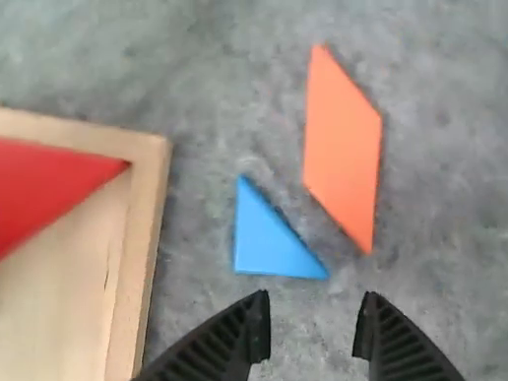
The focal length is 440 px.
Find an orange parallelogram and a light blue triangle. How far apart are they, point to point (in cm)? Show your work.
Orange parallelogram: pixel (343, 148), depth ≈ 15.2 cm
Light blue triangle: pixel (267, 241), depth ≈ 15.5 cm
Difference across the image ≈ 4.2 cm
Depth difference = 15.5 − 15.2 = 0.3 cm
Distance = √(difference across the image² + depth difference²) = √(4.2² + 0.3²) = 4.2 cm
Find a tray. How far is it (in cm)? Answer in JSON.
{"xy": [141, 236], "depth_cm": 15.3}
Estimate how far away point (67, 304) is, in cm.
16.3
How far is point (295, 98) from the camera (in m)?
0.159
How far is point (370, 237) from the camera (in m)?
0.155
